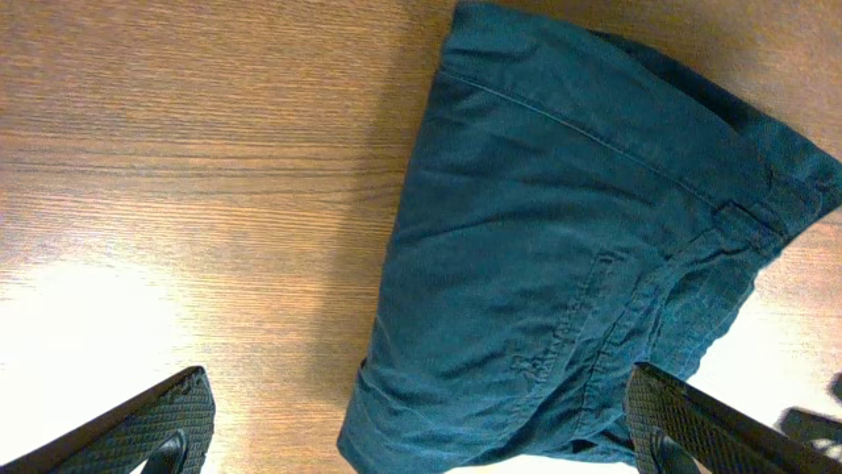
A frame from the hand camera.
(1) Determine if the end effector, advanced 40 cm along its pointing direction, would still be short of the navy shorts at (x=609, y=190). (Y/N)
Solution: N
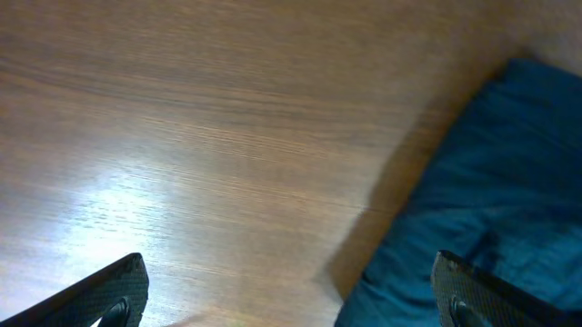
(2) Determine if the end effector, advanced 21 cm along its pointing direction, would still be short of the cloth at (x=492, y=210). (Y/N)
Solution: N
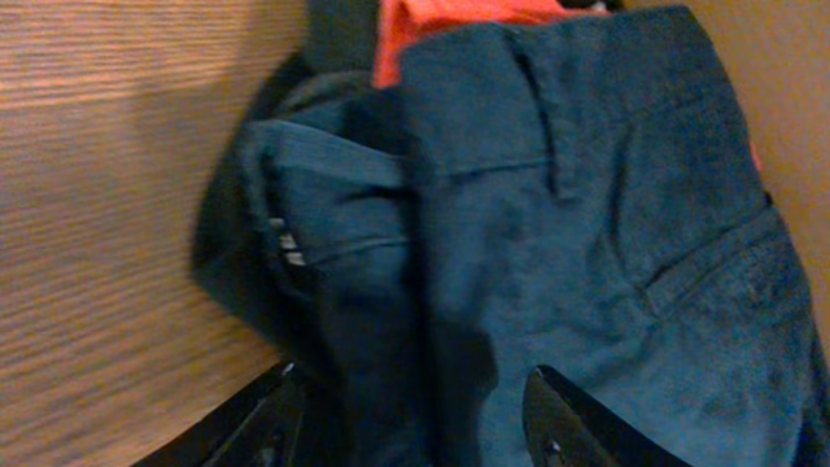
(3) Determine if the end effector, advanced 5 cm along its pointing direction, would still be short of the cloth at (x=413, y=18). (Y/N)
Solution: Y
